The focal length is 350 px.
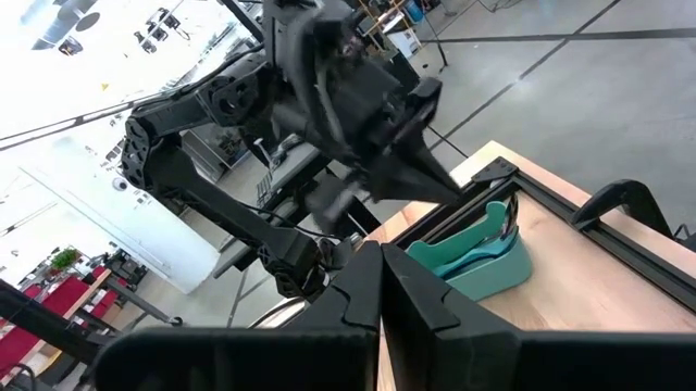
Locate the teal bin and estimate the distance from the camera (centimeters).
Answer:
(477, 261), 45.2 centimeters

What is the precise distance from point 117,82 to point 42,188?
1.32 m

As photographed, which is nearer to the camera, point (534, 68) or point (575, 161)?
point (575, 161)

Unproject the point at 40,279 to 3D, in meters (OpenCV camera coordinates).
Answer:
(-2.887, 0.787, 3.300)

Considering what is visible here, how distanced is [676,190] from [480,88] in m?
2.05

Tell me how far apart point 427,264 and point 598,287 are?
211 mm

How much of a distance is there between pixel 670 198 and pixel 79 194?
4.38m

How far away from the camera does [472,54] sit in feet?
12.71

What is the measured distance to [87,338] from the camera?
588 millimetres

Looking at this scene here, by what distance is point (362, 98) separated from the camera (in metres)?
0.29

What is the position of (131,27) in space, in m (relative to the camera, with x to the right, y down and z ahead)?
(-2.355, -1.838, 3.815)

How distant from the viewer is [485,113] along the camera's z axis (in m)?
2.77

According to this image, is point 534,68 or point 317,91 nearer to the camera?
point 317,91

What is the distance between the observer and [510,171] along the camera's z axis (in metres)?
0.55

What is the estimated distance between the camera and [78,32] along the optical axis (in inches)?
136.85

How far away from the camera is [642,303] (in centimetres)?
31.8

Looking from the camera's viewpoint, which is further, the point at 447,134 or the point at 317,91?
the point at 447,134

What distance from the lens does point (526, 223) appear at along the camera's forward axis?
1.573ft
